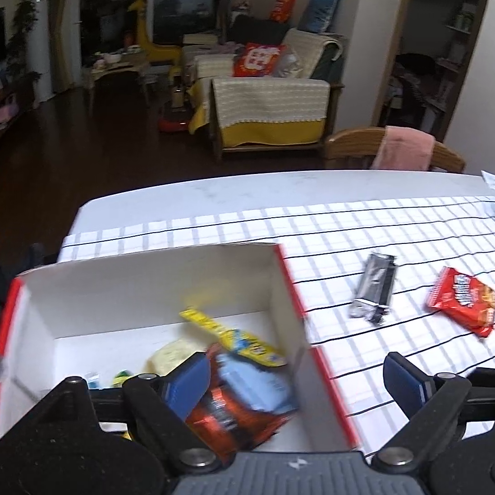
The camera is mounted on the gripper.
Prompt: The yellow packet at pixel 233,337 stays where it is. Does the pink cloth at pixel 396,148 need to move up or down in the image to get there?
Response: down

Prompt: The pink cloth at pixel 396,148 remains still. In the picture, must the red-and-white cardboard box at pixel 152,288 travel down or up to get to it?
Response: up

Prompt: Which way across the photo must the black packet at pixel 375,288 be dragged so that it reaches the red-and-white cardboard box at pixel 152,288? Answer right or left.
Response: left

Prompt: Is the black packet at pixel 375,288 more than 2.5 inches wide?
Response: No.

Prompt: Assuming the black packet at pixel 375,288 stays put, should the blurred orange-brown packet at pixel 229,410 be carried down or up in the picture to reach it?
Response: up

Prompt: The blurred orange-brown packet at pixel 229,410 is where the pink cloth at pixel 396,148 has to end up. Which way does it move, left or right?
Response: left

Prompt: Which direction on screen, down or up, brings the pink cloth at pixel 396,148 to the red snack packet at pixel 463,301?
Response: down

